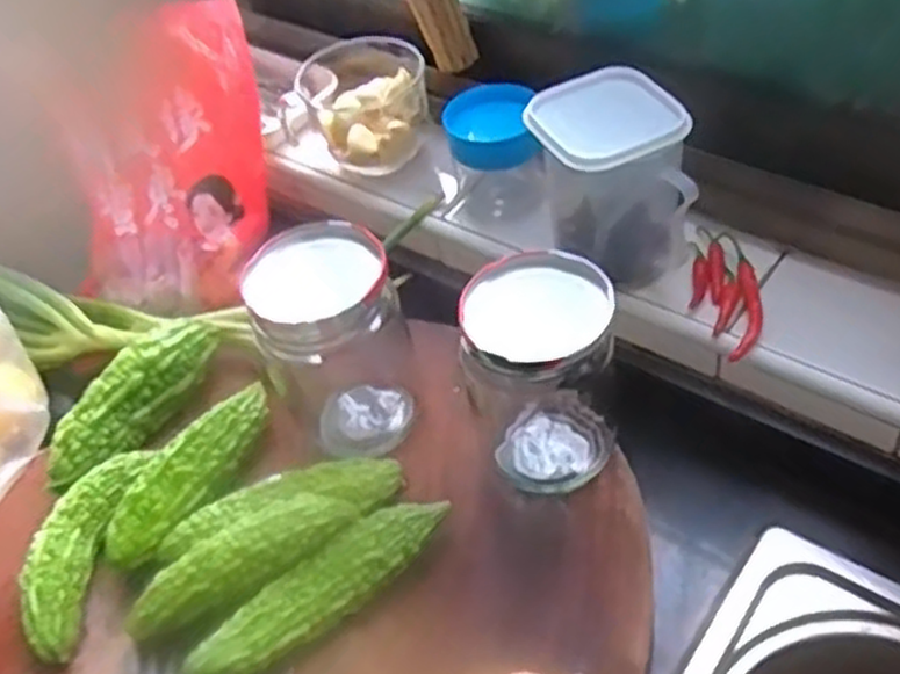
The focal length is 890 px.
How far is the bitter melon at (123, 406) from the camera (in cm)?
62.5
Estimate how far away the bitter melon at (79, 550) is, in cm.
56.8
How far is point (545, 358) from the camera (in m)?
0.498
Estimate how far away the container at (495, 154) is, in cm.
69.2
